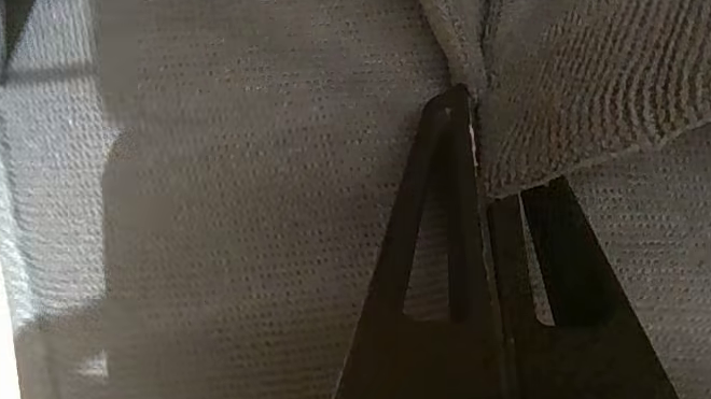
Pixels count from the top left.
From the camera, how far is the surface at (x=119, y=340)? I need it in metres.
About 0.17 meters from the camera.
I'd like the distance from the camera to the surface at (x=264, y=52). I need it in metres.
The camera is 0.17 meters from the surface at (x=264, y=52).
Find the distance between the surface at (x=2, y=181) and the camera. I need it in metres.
0.17 meters, roughly.
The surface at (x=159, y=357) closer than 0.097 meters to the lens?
No.
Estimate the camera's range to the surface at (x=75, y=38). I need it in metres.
Maybe 0.17 meters.
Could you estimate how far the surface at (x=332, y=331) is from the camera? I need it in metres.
0.16 meters, roughly.
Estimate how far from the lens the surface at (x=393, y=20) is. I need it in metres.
It's roughly 0.16 meters from the lens.
